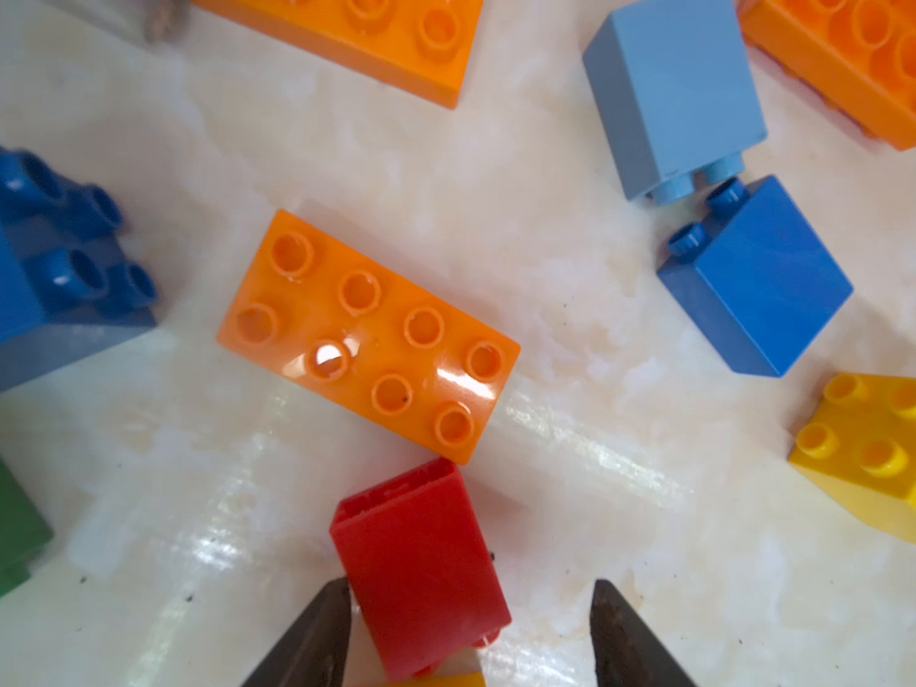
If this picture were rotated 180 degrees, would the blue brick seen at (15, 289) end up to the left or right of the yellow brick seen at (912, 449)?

right

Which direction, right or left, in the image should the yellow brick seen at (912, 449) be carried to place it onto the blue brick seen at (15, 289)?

left

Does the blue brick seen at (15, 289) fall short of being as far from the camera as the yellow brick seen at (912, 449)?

yes

